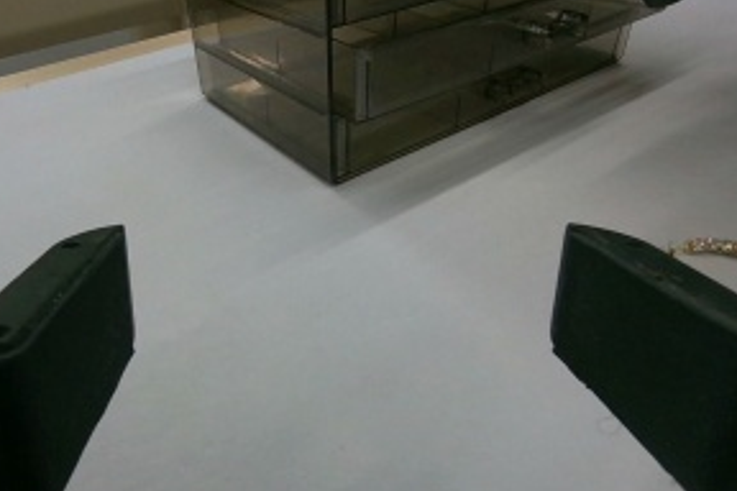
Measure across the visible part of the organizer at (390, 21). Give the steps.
Real span ≈ 26.5 cm
Opposite edges: (195, 44), (623, 44)
Span in the image = 623 - 195 = 428 px
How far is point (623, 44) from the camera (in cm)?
35.2
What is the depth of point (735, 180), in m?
0.243
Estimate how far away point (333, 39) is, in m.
0.218
